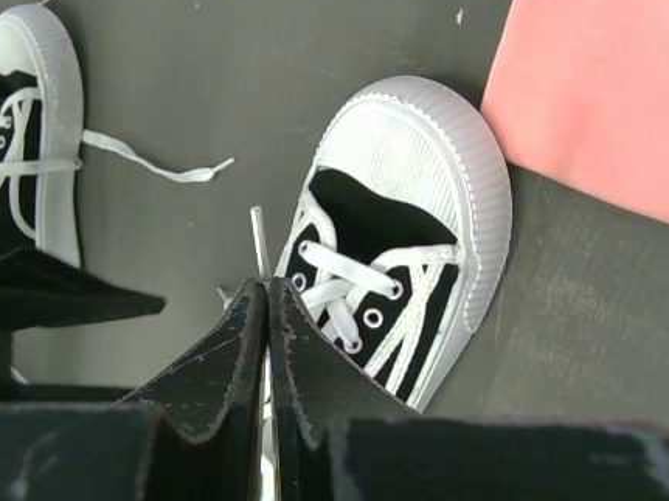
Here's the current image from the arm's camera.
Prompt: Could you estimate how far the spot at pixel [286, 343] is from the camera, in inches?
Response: It's about 4.0 in away.

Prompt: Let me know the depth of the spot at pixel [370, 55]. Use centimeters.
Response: Maybe 29.9 cm.

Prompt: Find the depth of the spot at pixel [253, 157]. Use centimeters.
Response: Maybe 35.4 cm.

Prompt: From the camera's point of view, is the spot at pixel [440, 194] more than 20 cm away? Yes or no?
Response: Yes

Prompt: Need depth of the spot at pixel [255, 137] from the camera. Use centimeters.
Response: 35.0 cm, roughly.

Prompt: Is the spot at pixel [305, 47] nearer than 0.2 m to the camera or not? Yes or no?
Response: No

